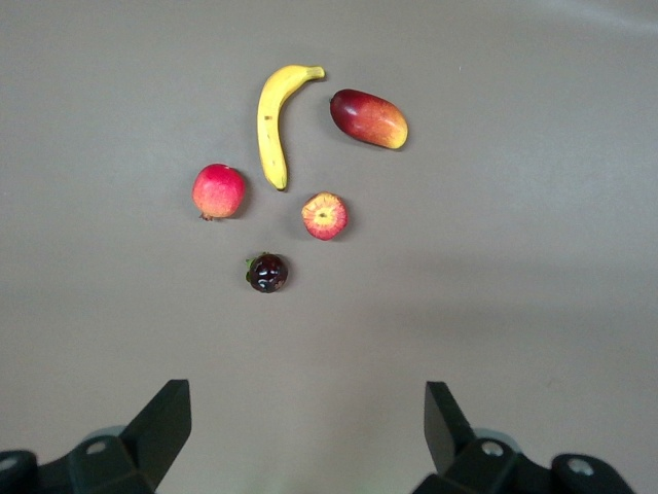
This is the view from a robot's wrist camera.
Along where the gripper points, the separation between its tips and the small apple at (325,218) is 41.6 centimetres.
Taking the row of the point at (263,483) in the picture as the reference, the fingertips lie above it.
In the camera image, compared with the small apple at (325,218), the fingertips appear lower.
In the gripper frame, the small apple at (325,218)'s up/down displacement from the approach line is 7.3 centimetres up.
